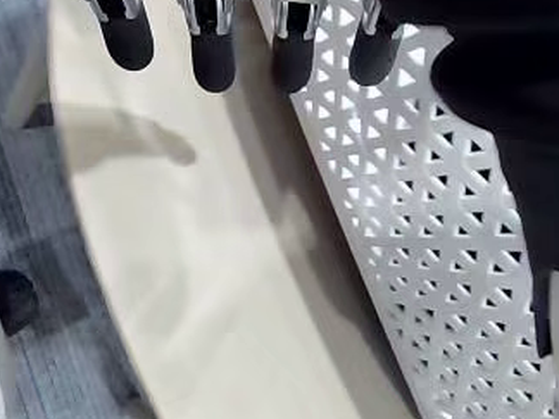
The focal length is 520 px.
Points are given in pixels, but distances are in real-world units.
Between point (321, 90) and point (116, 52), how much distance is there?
9.3 cm

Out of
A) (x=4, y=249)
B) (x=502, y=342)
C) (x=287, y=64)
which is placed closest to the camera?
(x=287, y=64)

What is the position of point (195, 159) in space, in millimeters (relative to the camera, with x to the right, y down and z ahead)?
(-37, -23, 233)

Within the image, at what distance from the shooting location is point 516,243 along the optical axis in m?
0.18

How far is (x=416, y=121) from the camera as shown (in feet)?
0.62

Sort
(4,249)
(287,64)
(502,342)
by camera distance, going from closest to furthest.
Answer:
(287,64) → (502,342) → (4,249)

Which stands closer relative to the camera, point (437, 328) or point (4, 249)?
point (437, 328)

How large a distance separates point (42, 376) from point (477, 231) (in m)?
0.55

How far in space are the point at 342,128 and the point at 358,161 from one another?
1.6 centimetres

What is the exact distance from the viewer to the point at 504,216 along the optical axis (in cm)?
18.2

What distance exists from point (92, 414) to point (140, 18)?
22.81 inches

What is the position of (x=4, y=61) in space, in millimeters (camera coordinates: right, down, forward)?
(-299, -164, 584)

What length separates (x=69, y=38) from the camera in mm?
203

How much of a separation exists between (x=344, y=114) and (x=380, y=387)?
0.14 m

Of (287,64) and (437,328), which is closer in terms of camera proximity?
(287,64)

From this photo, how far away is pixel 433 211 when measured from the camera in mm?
202

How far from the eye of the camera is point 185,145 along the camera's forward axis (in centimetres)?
23.0

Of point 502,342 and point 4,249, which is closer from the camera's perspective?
point 502,342

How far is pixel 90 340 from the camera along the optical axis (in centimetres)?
62.4

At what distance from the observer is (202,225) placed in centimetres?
23.4

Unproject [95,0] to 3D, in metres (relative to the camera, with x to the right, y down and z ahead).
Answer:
(-0.046, -0.053, 0.131)

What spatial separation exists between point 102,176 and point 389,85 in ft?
0.39

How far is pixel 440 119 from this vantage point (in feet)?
0.59
